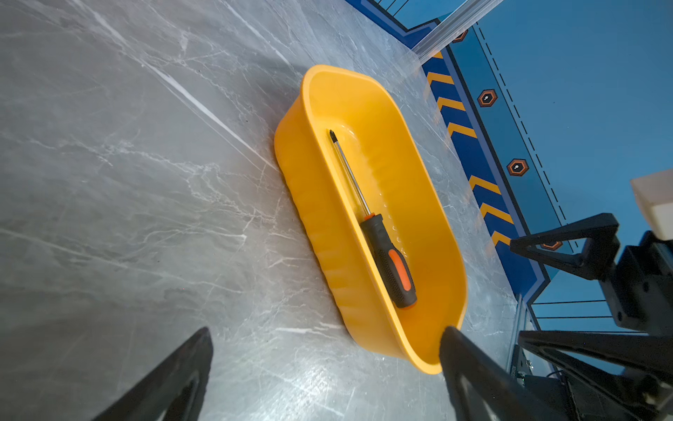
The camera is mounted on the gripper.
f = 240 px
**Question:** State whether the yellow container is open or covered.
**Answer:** The yellow container is open at the top.

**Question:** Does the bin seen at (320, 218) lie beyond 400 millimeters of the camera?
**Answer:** no

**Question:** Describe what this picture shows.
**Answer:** A yellow bin holding a black and orange screwdriver sits on a grey marbled surface, with dark gripper parts in view and a blue patterned backdrop behind.

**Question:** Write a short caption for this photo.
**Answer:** Screwdriver in a yellow bin

